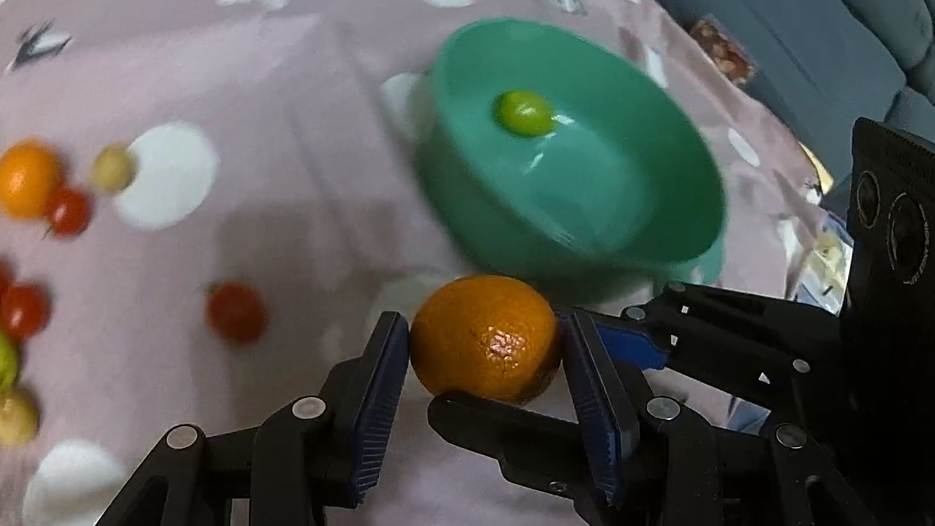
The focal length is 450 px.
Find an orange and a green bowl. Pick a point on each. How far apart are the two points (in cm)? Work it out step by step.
Orange: pixel (484, 336), depth: about 10.6 cm
Green bowl: pixel (613, 202), depth: about 33.8 cm
Offset across the image: about 10.5 cm
Depth offset = 33.8 - 10.6 = 23.2 cm
Total distance = sqrt(offset across the image^2 + depth offset^2) = sqrt(10.5^2 + 23.2^2) = 25.5 cm
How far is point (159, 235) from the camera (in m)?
0.194
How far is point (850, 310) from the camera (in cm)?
10.8
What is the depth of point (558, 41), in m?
0.319
